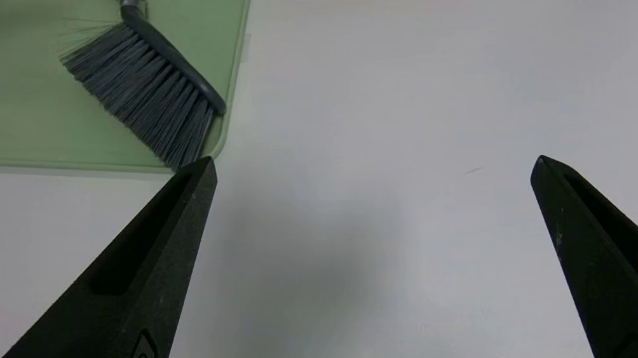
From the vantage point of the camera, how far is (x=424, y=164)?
1.054 ft

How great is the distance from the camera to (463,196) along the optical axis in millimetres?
310

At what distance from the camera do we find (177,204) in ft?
0.324

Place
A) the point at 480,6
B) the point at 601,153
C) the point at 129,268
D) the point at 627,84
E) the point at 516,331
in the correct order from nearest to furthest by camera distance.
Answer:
the point at 129,268 < the point at 516,331 < the point at 601,153 < the point at 627,84 < the point at 480,6

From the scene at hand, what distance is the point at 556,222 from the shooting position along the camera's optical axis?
0.103m

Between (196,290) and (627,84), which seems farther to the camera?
(627,84)

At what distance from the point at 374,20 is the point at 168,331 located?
0.348 meters

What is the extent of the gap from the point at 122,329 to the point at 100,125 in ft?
1.068

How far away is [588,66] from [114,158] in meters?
0.402

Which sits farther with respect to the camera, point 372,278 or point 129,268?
point 372,278

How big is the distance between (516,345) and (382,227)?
0.396 feet

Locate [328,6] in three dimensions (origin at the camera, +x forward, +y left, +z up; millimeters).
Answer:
(383, -10, 159)

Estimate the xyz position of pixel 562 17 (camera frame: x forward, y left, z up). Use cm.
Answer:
(36.3, -22.0, 14.6)

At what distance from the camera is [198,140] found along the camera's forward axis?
31.0 centimetres

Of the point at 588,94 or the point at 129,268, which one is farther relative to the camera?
the point at 588,94

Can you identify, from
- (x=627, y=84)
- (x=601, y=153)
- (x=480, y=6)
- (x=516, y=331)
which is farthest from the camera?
(x=480, y=6)

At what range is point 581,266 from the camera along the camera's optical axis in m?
0.091

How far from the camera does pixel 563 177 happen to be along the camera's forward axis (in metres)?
0.102

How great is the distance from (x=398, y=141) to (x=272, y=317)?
6.46 inches

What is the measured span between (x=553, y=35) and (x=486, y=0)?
2.65 inches

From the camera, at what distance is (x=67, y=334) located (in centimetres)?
6.6

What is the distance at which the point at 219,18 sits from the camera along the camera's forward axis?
1.253ft

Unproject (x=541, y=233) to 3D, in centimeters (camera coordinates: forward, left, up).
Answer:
(29.6, -16.5, -4.0)
